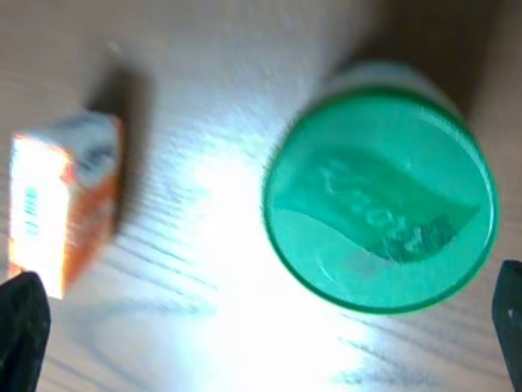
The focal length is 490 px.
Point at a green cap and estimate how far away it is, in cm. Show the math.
Position in the image: (379, 203)
Opposite edges: (270, 238), (486, 165)
Size in pixels = sqrt((486 - 270)**2 + (238 - 165)**2) = 228 px
Real size ~ 6.4 cm
Depth = focal length * real size / size in pixels = 490 * 6.4 / 228 = 13.8 cm
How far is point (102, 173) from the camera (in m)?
0.224
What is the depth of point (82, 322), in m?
0.283
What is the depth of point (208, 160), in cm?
23.7
